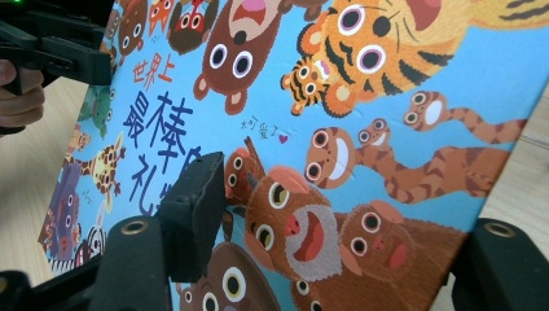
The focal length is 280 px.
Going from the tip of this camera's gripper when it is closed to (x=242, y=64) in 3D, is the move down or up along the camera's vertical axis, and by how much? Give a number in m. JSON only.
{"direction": "up", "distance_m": 0.041}

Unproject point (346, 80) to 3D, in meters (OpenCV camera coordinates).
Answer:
(0.020, -0.021, 0.079)

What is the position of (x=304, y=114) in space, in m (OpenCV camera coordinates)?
(0.009, -0.012, 0.086)

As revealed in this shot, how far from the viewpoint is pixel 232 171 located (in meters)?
0.100

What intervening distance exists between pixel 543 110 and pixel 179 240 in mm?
250

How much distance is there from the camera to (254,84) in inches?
3.95

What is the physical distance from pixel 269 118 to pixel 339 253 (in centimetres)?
4.7

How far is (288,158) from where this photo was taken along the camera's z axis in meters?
0.087

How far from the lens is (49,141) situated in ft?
1.131

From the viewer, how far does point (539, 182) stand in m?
0.170

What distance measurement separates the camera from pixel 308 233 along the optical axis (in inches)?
3.18

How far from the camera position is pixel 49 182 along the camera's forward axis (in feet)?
0.987

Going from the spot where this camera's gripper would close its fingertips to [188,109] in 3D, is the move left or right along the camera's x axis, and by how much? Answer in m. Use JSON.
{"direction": "left", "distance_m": 0.048}

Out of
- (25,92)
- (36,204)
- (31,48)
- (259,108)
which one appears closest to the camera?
(259,108)

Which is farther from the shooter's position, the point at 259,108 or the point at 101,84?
the point at 101,84

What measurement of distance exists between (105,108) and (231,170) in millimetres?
143

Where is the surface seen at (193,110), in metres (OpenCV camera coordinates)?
(-0.036, -0.020, 0.126)

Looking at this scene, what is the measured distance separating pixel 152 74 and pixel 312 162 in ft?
0.412

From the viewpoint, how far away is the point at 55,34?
0.225 m

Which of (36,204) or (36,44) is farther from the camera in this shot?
(36,204)

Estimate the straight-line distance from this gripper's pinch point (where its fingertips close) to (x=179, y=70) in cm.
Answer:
8.2

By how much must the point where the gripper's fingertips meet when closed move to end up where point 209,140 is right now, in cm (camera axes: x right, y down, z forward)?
(-3.5, -1.2, 0.0)

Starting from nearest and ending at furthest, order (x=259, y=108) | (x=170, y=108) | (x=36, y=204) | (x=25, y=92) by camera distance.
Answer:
1. (x=259, y=108)
2. (x=170, y=108)
3. (x=25, y=92)
4. (x=36, y=204)

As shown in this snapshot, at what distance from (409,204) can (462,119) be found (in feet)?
0.071

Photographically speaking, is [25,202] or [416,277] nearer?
[416,277]

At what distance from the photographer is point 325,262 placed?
77mm

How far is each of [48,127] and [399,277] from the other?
0.446m
